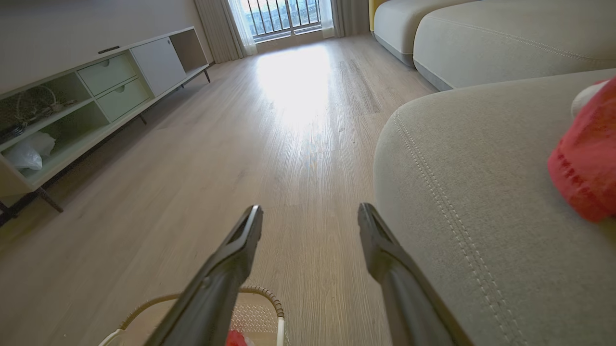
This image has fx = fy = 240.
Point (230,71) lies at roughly 2.61 m from the camera.
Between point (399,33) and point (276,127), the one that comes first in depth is point (276,127).
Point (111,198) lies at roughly 1.02 m from the camera.
